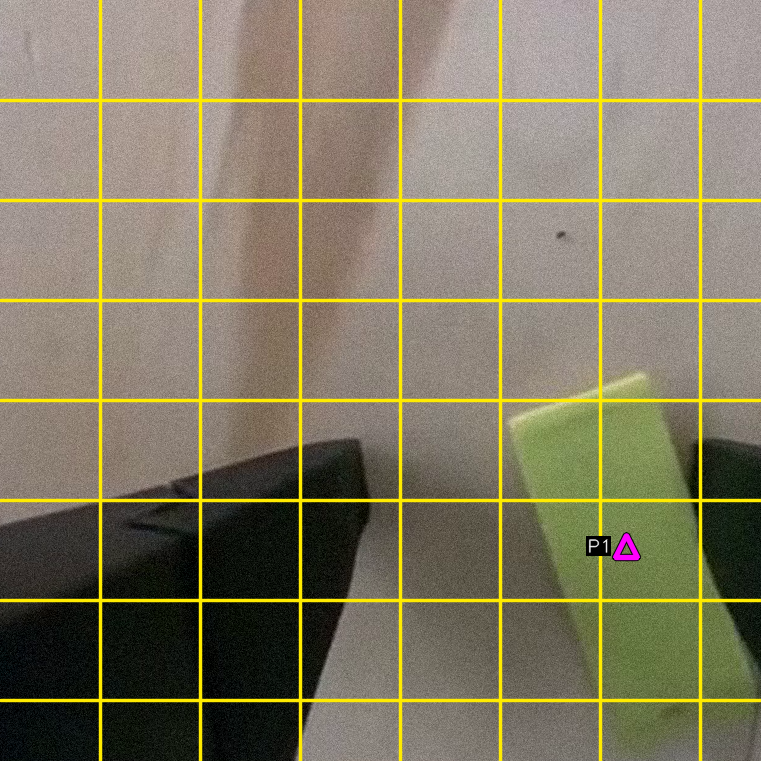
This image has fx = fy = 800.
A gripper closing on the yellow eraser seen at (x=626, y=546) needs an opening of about 0.7 inches.
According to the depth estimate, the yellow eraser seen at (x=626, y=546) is 4.2 inches from the camera.
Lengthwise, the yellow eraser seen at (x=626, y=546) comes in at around 1.9 inches.
